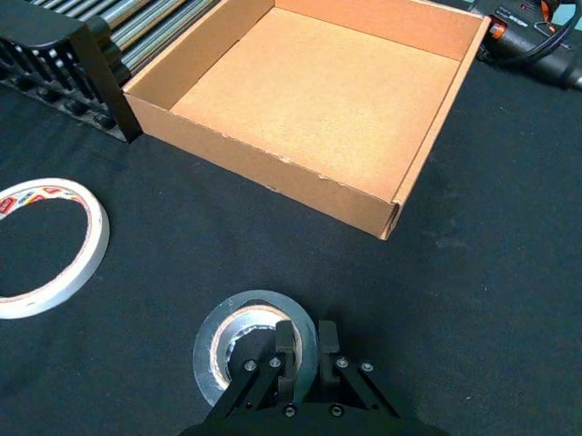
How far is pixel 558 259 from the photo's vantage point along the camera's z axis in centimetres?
21.1

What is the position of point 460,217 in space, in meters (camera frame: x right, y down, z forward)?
(0.107, -0.004, 0.227)

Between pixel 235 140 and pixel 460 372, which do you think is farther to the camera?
pixel 235 140

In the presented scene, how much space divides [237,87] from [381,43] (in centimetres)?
13.8

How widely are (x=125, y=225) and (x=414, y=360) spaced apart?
0.624 feet

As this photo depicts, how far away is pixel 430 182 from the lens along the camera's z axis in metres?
0.242

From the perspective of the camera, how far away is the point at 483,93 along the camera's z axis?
0.285 meters

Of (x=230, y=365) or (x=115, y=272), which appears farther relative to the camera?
(x=115, y=272)

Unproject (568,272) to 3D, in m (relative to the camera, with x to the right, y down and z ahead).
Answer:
(0.160, 0.029, 0.206)

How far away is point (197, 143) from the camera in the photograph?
24.4 centimetres

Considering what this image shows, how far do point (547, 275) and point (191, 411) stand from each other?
0.210 metres

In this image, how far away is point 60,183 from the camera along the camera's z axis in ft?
0.780

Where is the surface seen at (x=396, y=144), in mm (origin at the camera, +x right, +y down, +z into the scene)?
(75, -57, 258)

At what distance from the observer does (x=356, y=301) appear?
0.661ft

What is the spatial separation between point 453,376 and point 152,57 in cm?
28.0

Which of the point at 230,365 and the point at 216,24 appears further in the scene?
the point at 216,24

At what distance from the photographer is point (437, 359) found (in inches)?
7.26

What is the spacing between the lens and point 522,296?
20.0 centimetres

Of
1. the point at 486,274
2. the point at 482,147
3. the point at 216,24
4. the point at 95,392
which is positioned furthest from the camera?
the point at 216,24

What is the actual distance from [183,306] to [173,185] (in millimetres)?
88

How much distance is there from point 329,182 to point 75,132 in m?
0.209

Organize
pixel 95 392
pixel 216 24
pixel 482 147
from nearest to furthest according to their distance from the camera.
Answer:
pixel 95 392 → pixel 482 147 → pixel 216 24

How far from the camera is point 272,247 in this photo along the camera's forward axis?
22.0cm
